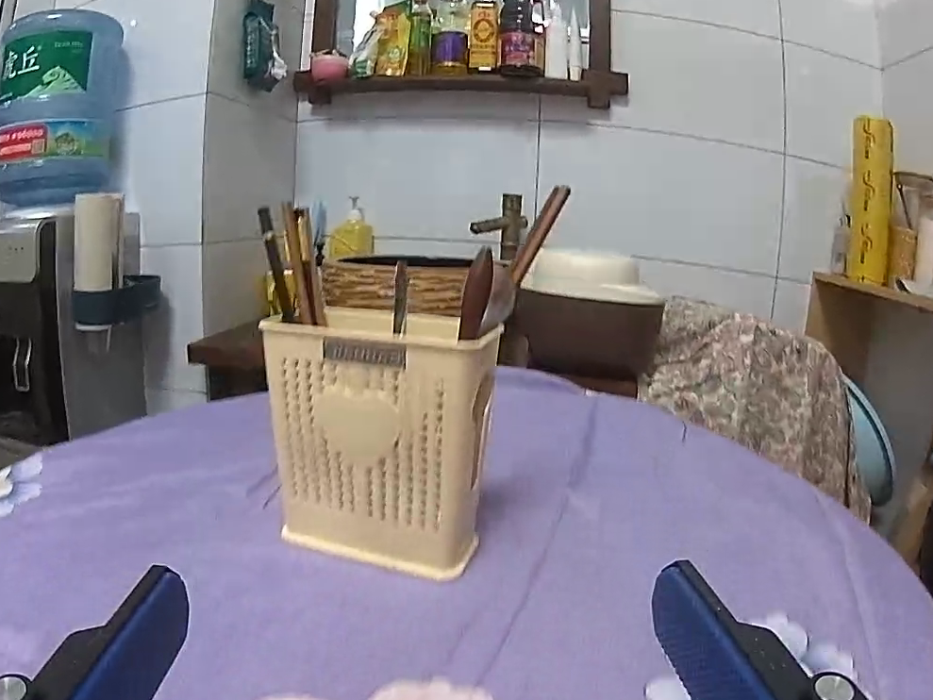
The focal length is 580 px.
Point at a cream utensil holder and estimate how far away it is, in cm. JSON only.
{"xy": [380, 420], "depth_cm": 33.7}
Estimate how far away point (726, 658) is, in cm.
7.8
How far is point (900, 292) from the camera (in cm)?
74.5
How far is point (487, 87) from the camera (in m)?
1.143
